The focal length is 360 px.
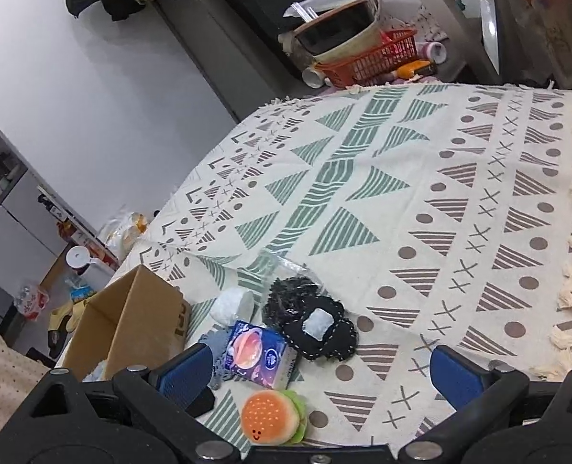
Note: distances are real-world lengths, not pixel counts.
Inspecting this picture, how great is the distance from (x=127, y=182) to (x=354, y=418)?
1563mm

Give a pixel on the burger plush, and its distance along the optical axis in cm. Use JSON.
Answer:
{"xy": [272, 417], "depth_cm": 25.9}

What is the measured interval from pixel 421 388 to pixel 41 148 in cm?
160.6

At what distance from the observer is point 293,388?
0.303 m

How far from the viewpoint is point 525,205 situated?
29.7 centimetres

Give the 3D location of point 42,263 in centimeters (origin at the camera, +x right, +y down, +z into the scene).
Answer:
(-189.5, 19.5, 228.7)

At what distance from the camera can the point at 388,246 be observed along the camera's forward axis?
1.149ft

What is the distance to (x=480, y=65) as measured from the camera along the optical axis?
0.602 meters

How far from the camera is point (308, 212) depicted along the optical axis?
472 millimetres

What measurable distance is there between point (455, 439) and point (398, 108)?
54.5 cm

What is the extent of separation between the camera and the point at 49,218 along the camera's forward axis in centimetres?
228.1

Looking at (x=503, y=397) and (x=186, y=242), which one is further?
(x=186, y=242)

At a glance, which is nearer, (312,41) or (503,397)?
(503,397)

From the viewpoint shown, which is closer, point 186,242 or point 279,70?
point 186,242

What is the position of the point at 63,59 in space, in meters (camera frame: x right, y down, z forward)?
(-0.987, -0.770, 1.205)

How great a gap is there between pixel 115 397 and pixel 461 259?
30.4cm

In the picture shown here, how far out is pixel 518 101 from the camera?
0.386m

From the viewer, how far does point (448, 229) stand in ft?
1.081
